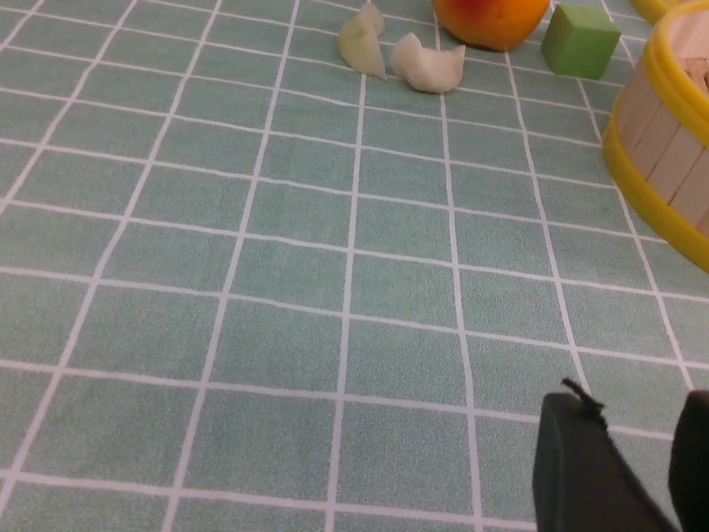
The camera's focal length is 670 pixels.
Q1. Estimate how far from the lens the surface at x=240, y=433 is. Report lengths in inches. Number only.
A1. 8.9

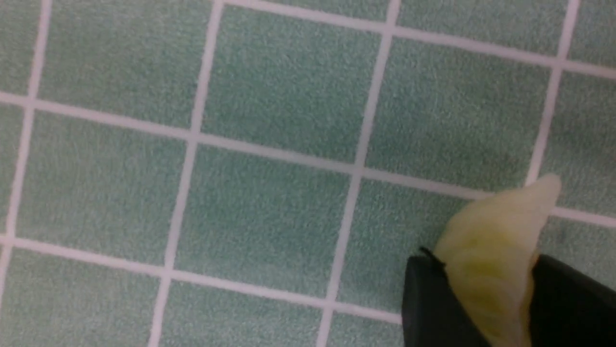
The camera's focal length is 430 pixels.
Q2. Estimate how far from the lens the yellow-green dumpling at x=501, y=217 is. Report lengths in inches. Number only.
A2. 4.4

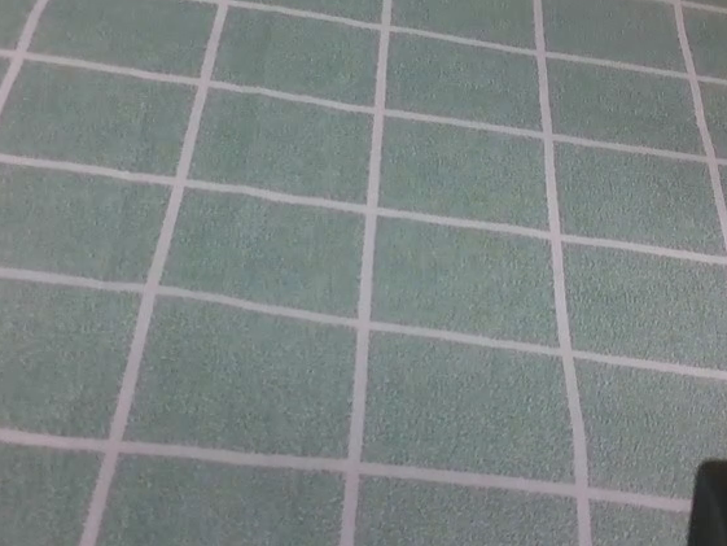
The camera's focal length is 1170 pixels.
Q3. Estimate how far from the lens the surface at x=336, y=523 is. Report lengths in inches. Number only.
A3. 9.2

